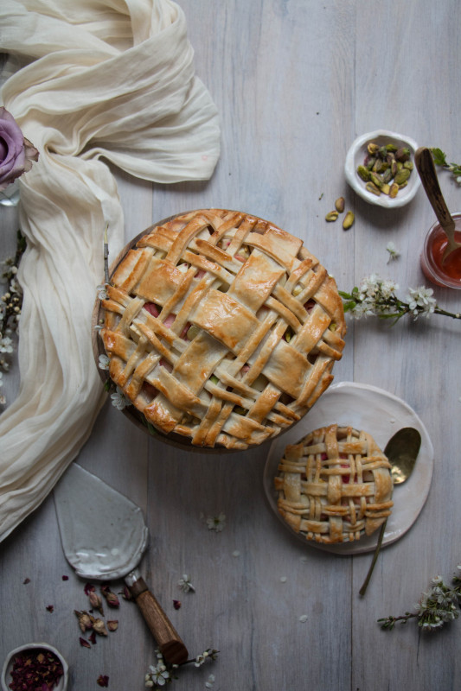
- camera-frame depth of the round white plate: 81.1 cm.
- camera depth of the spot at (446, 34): 84.2 cm.
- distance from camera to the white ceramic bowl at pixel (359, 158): 82.2 cm.
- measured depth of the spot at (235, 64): 82.9 cm.
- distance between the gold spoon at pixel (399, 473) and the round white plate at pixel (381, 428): 4.8 cm.
